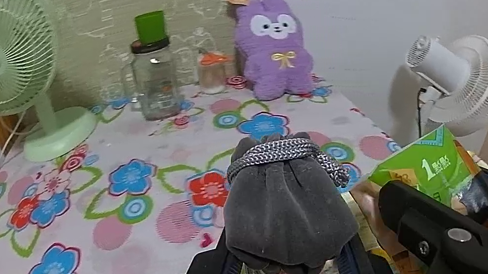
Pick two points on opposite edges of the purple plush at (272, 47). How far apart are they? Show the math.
True size: about 11.8 cm
Endpoints: (245, 55), (303, 39)
Apparent size = sqrt((303 - 245)^2 + (55 - 39)^2) = 60 px
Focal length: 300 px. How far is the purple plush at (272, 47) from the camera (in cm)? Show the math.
Distance = focal length * true size / apparent size = 300 * 11.8 / 60 = 59.0 cm
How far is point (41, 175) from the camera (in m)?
0.381
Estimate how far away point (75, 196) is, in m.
0.351
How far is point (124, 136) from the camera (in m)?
0.472
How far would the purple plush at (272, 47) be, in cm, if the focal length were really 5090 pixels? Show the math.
Distance = focal length * true size / apparent size = 5090 * 11.8 / 60 = 1001.0 cm
